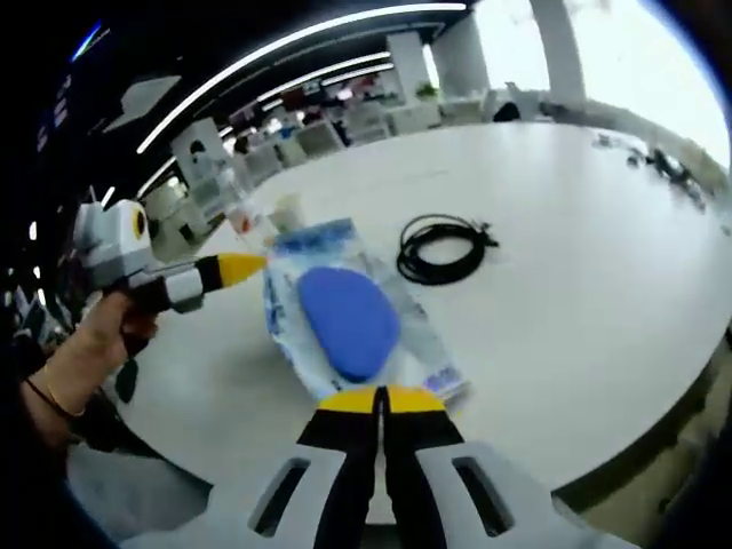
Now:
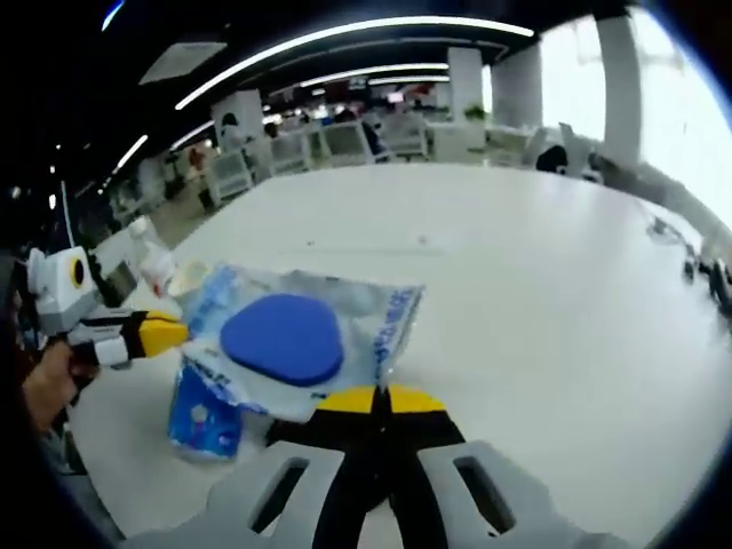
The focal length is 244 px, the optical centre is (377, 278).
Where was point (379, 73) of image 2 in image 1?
[327, 74]
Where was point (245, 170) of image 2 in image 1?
[224, 192]
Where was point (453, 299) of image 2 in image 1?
[466, 185]
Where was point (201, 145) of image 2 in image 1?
[167, 185]
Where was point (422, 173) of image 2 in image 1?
[401, 142]
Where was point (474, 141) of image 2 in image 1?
[430, 117]
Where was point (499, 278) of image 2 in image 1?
[488, 174]
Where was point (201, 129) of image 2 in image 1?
[166, 167]
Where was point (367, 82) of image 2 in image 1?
[321, 84]
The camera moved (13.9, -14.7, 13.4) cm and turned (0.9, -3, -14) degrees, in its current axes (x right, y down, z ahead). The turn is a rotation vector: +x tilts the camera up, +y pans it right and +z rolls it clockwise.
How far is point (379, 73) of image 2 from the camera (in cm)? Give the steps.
In image 1: (327, 74)
Lens distortion: too large to triangulate
Depth ~ 397.9 cm
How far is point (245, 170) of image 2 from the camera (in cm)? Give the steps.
In image 1: (224, 192)
Lens distortion: too large to triangulate
Depth ~ 232.6 cm
